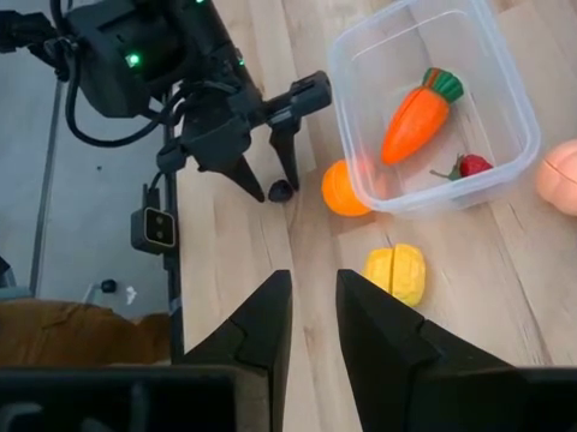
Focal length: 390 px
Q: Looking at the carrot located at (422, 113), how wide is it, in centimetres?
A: 3.8
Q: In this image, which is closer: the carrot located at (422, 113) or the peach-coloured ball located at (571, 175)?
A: peach-coloured ball
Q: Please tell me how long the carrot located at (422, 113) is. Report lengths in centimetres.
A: 9.3
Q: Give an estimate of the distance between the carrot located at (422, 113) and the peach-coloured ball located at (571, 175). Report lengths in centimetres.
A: 12.1
